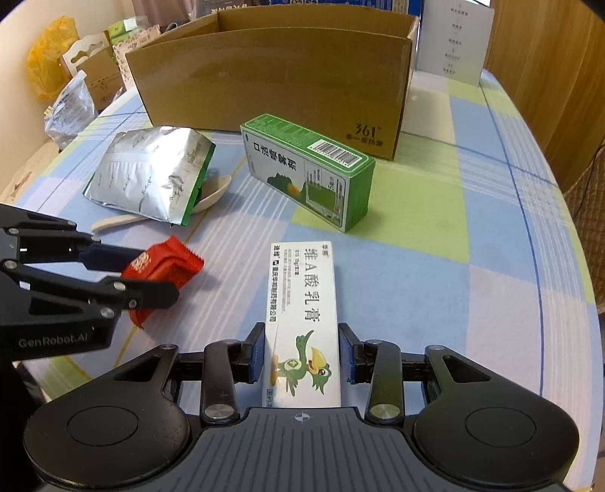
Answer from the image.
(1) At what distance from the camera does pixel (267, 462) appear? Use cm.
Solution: About 4.2 cm.
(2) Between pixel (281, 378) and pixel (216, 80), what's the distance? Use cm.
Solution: It's about 27.3 cm.
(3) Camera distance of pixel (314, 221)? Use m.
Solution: Estimated at 0.217 m.
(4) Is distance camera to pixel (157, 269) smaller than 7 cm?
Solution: no
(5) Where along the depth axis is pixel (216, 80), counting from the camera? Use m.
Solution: Depth: 0.234 m.
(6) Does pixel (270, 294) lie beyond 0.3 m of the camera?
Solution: no
